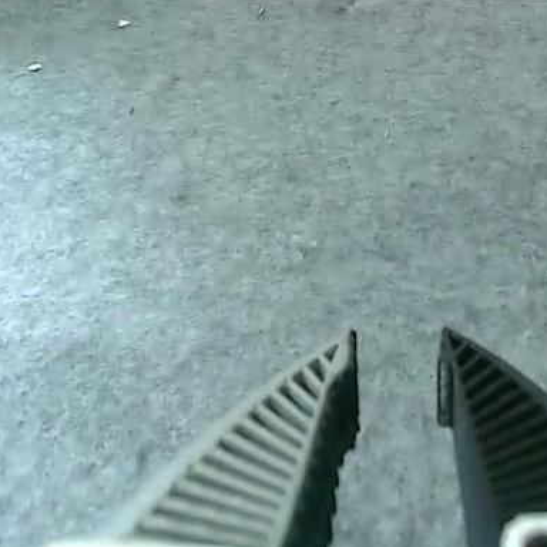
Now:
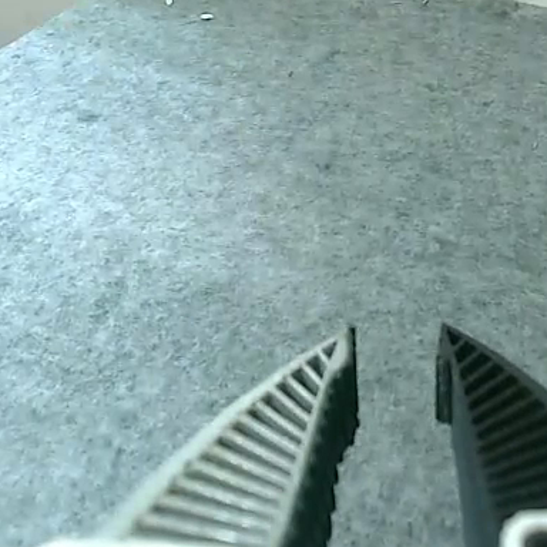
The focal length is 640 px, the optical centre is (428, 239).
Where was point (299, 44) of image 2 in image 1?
[137, 78]
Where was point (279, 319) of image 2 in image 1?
[149, 365]
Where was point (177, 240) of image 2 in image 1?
[31, 307]
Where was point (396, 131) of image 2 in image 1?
[248, 148]
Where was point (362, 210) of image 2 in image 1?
[222, 234]
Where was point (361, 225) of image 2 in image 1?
[223, 250]
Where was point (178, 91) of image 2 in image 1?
[14, 151]
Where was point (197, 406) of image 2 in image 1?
[74, 475]
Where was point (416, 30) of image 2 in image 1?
[256, 41]
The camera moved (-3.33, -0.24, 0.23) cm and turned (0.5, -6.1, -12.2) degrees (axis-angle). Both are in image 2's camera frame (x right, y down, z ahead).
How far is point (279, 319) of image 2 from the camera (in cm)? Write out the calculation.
In image 1: (149, 365)
Lens distortion: small
Without the rotation = (149, 365) rotated by (-0.5, 6.1, 12.2) degrees = (206, 313)
Parallax in x = 206 - 279 = -73 px
Pixels from centre = 206 - 428 = -222 px
Depth = (focal length * move right - pixels from centre * move ahead) / parallax = (640 * (-3.33) - (-222) * 0.23) / (-73) = (-2131.2 - (-51.06)) / (-73) = -2080.14 / (-73) = 28.5 cm
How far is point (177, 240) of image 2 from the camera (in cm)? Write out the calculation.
In image 1: (31, 307)
Lens distortion: small
Without the rotation = (31, 307) rotated by (-0.5, 6.1, 12.2) degrees = (114, 235)
Parallax in x = 114 - 177 = -63 px
Pixels from centre = 114 - 428 = -314 px
Depth = (focal length * move right - pixels from centre * move ahead) / parallax = (640 * (-3.33) - (-314) * 0.23) / (-63) = (-2131.2 - (-72.22)) / (-63) = -2058.98 / (-63) = 32.7 cm
